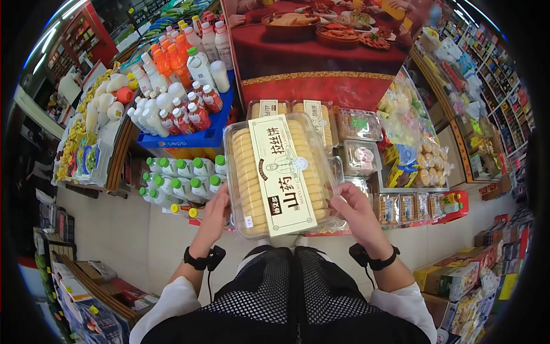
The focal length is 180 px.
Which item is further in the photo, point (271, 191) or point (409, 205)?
point (409, 205)

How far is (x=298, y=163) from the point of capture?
0.35 m

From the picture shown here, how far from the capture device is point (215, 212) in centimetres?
33.3

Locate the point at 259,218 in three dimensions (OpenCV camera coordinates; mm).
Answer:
(-20, 81, 312)

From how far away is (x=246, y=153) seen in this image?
364 mm

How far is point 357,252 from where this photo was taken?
32.2 cm

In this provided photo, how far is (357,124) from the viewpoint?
77.7 centimetres

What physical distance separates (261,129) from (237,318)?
36.5 cm

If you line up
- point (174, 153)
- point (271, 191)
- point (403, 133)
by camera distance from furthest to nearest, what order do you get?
point (174, 153), point (403, 133), point (271, 191)

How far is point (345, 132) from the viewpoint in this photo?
0.78 metres

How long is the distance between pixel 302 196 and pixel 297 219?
0.05 metres

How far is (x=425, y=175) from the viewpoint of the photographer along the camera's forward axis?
68.7 cm

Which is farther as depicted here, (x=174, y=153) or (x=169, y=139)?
(x=174, y=153)

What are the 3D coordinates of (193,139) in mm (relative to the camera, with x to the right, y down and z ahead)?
(-325, -144, 682)

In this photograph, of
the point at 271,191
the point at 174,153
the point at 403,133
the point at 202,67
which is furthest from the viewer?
the point at 174,153

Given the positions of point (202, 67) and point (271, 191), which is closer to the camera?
point (271, 191)

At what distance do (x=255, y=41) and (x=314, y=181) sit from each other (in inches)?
21.91

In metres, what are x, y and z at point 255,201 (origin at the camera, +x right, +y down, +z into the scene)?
(-0.029, 0.052, 0.325)

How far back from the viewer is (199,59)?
54.5 centimetres

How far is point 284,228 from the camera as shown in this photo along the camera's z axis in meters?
0.30

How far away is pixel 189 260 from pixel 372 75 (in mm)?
899

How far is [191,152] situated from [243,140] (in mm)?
608

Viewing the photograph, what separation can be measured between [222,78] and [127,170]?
1419 mm
